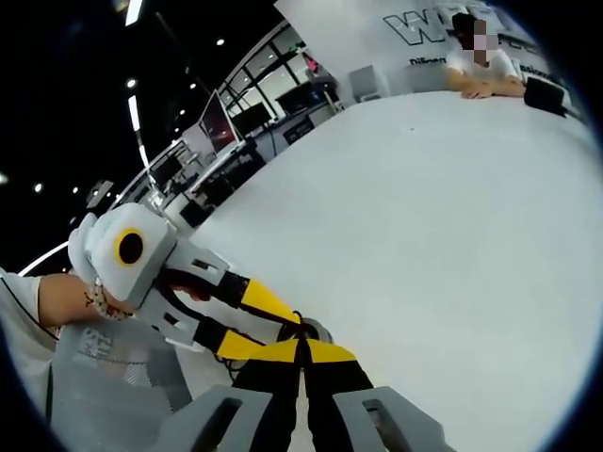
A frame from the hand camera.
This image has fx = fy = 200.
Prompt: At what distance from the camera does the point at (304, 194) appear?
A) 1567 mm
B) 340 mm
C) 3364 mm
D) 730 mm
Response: B

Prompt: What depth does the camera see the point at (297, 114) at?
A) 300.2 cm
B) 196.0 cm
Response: B

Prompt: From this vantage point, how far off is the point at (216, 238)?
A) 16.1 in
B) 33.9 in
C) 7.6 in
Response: A

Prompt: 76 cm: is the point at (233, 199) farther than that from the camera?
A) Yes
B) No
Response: B

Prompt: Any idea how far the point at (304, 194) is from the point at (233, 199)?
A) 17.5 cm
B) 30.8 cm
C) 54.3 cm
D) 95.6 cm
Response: B

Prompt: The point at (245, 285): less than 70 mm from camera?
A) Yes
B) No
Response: B

